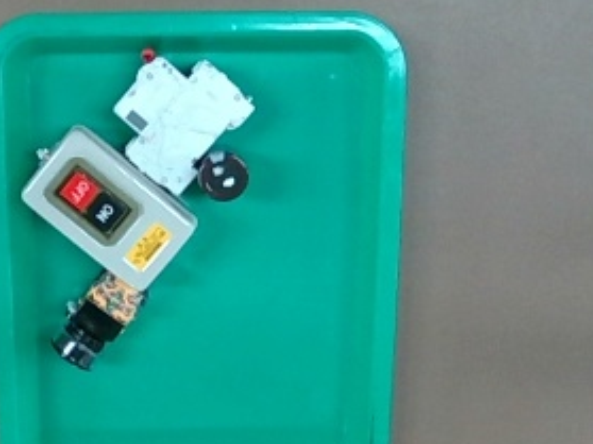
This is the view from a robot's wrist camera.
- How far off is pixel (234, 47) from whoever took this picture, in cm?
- 53.1 cm
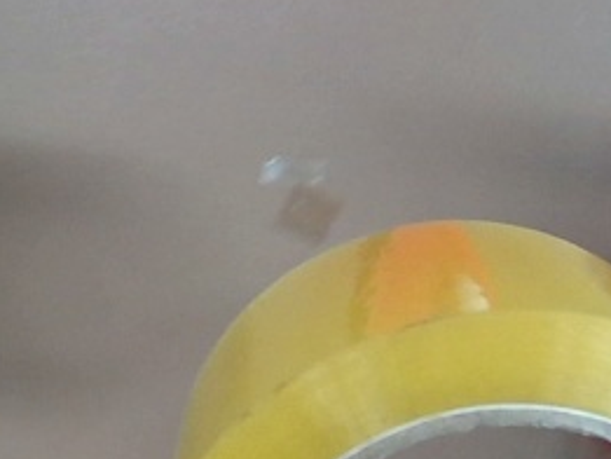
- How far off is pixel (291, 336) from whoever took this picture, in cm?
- 14.0 cm
